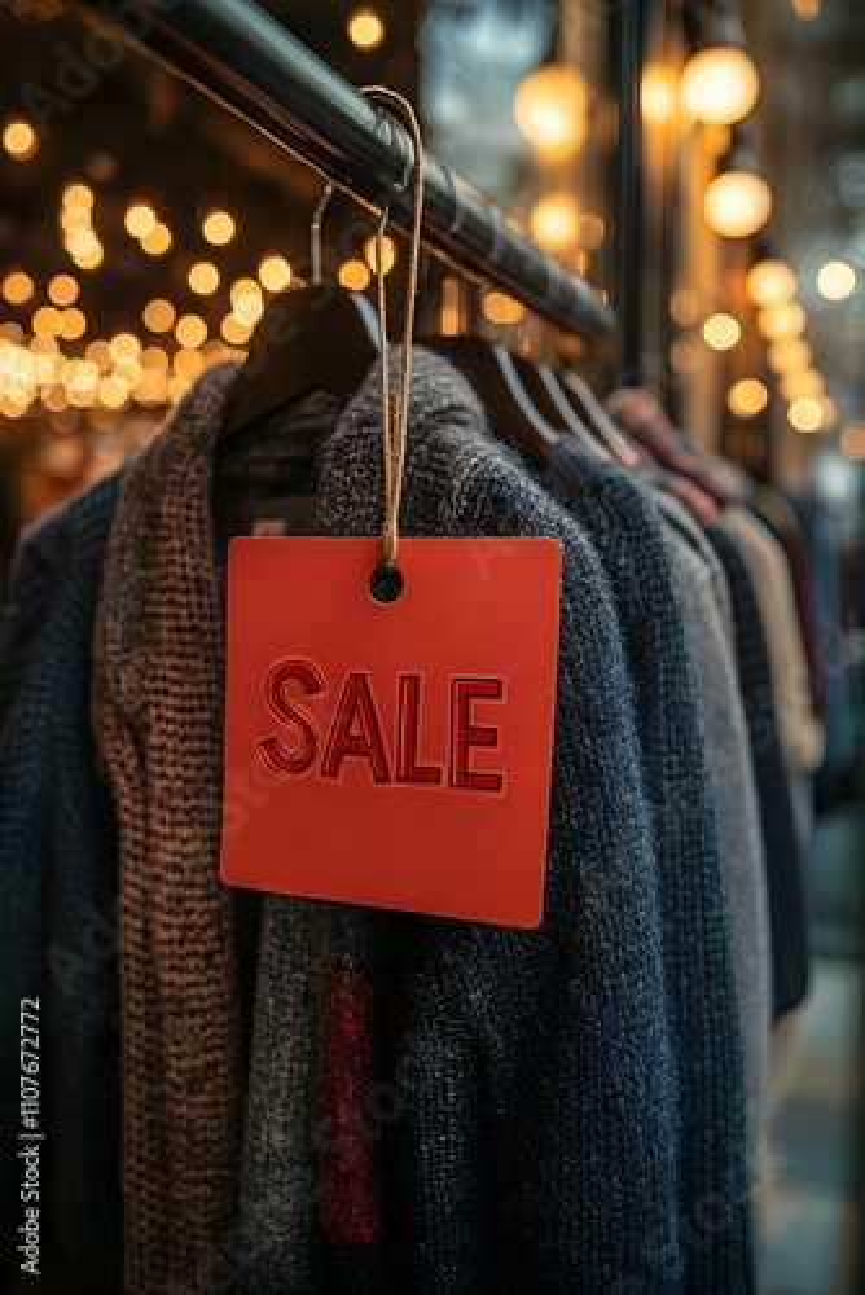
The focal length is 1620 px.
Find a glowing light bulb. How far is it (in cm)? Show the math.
Position in the image: (552, 110)
Edges: (550, 63), (555, 159)
Apparent span = √((555 − 550)² + (159 − 63)²) = 96 px
True span ≈ 10.0 cm
Depth = focal length × true span ÷ apparent span = 1620 × 10.0 ÷ 96 = 168.8 cm
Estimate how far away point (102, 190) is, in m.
1.15
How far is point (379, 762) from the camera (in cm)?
65.3
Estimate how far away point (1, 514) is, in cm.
131.0
